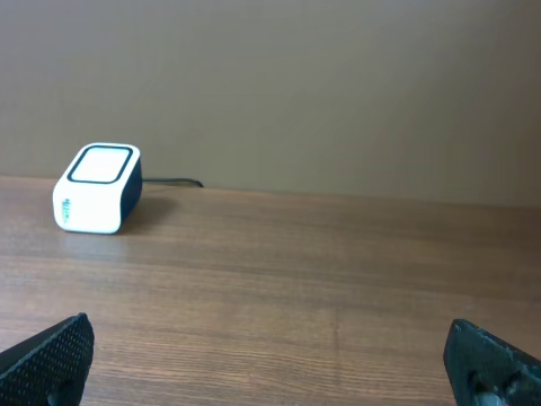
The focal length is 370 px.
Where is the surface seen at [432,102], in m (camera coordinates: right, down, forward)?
(0.258, -0.161, 0.580)

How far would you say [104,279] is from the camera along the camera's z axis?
0.402m

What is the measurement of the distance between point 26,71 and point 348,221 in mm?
560

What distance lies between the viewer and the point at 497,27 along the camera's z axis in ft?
1.741

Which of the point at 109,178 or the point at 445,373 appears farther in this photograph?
the point at 109,178

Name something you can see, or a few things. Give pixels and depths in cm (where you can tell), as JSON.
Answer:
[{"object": "scanner", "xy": [98, 187], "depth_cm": 47.1}, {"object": "black cable", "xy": [173, 181]}]

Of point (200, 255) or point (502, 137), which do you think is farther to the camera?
point (502, 137)

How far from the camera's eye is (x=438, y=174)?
0.632 meters

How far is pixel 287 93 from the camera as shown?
1.901 ft

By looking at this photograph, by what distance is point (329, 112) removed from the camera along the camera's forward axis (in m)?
0.590

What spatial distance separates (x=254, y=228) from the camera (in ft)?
1.723

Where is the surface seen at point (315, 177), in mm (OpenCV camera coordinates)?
(78, -44, 641)

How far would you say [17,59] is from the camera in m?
0.566

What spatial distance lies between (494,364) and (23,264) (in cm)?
47.8

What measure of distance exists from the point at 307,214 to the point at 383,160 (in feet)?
0.562

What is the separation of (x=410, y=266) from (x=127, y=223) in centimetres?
38.5

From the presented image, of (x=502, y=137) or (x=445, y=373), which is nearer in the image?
(x=445, y=373)

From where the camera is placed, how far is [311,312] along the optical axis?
0.371 metres
